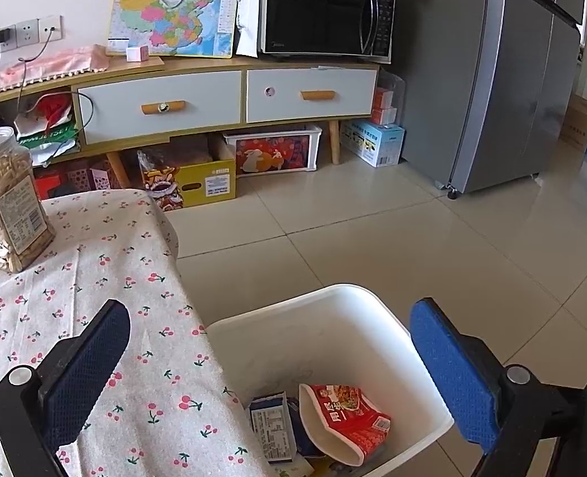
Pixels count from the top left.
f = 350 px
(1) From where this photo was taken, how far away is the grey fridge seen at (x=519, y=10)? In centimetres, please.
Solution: 74.1 centimetres
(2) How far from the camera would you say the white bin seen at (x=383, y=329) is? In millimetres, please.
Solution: 394 millimetres
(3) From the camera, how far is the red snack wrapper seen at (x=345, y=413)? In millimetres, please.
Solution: 417 millimetres
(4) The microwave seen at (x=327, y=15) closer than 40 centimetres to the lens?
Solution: No
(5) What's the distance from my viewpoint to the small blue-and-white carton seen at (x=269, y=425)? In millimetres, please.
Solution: 435 millimetres
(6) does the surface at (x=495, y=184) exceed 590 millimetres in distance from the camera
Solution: Yes
